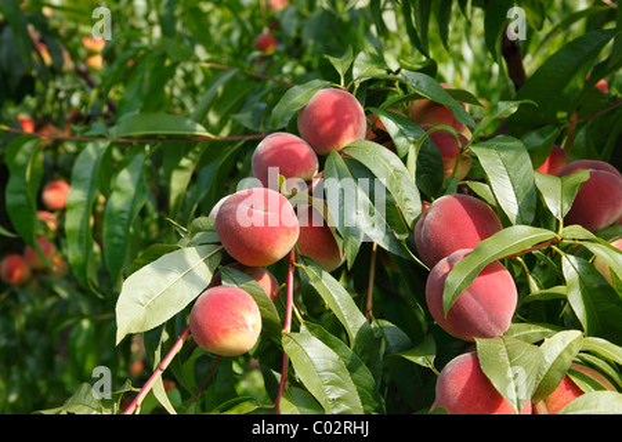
ok so the green leaf located at x=83, y=209 or the ripe red peach located at x=470, y=390, which is the big one

the green leaf

how far is it the green leaf located at x=83, y=209 to the ripe red peach located at x=470, y=390
Roughly is fine.

19 in

For my depth test, please say which of the green leaf located at x=83, y=209 and the ripe red peach located at x=470, y=390 is the farther object.

the green leaf

